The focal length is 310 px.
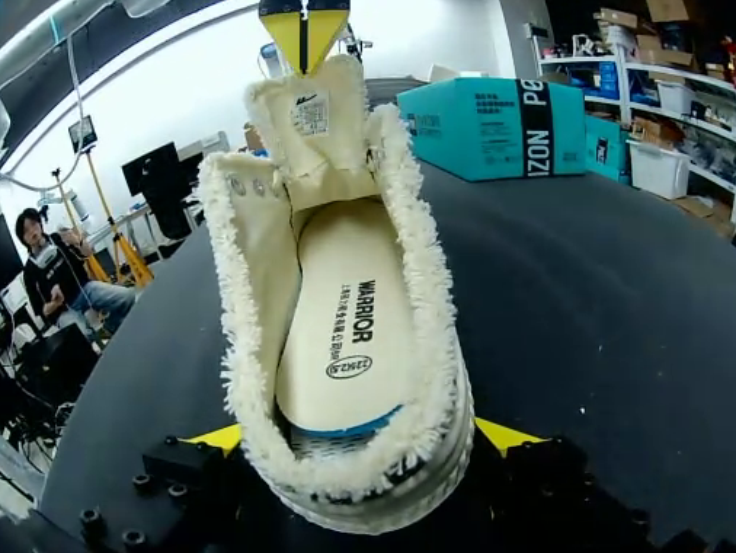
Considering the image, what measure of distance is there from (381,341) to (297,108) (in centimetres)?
12.4

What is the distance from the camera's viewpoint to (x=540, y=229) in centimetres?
23.9

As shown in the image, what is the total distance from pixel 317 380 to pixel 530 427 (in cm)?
8.3

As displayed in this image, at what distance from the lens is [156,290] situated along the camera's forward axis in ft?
0.905

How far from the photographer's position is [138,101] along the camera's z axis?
234.6cm

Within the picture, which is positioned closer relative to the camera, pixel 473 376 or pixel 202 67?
pixel 473 376

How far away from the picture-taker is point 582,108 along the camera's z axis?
33.8 cm

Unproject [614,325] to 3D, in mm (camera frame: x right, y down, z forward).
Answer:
(137, 22, 128)

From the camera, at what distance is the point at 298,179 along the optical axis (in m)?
0.158

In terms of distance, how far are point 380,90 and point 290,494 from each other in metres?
3.161

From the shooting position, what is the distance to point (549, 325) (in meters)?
0.140

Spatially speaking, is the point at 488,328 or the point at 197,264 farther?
the point at 197,264

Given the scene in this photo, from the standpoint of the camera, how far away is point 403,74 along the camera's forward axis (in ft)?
9.172

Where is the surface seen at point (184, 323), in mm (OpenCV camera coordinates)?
(-142, 33, 204)

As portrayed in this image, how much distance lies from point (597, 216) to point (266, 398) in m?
0.339

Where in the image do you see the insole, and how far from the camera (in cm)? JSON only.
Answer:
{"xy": [344, 319], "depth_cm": 10.1}

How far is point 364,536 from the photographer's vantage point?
7.0cm

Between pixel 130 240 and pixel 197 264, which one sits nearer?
pixel 197 264
